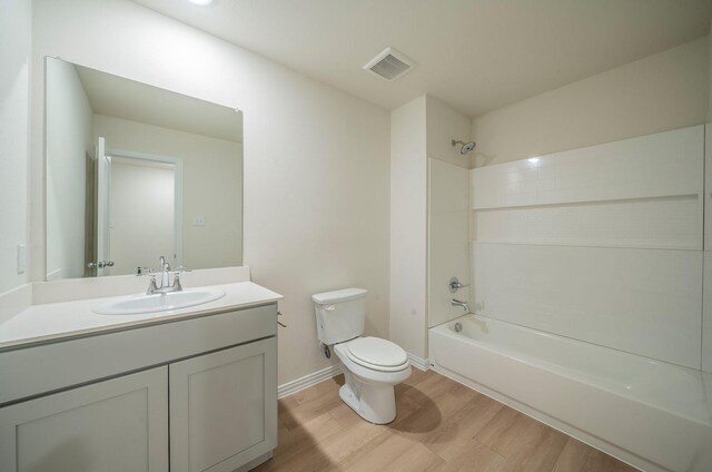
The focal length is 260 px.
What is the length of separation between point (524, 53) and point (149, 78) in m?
2.36

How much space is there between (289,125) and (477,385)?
2445 millimetres

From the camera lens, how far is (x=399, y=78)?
2.08 meters

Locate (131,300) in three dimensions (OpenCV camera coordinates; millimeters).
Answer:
(-1100, 314, 1280)

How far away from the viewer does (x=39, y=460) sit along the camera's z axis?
83 centimetres

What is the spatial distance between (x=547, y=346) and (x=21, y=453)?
292cm

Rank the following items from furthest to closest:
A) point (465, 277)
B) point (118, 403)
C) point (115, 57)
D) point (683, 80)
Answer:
point (465, 277) → point (683, 80) → point (115, 57) → point (118, 403)

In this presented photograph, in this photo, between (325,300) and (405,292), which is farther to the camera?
(405,292)

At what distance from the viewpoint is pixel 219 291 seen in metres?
1.46

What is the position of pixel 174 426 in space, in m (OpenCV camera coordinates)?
(-0.73, 0.77, 1.05)

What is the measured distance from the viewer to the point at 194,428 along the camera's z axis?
3.61ft

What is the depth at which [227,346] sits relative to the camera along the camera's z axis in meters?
1.17

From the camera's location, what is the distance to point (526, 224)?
7.67 ft

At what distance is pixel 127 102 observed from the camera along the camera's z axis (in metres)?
1.39

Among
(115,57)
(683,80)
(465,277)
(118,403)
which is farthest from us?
(465,277)

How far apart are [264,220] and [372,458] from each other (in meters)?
1.55

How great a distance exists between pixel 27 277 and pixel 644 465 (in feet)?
10.2

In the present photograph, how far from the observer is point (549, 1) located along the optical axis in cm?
139

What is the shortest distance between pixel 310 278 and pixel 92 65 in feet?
5.61

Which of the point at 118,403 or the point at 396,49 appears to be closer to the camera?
the point at 118,403

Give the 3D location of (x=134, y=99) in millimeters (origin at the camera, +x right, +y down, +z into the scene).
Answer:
(-1194, -733, 1403)

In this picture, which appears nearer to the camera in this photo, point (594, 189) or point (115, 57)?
point (115, 57)

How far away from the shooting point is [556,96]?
220cm
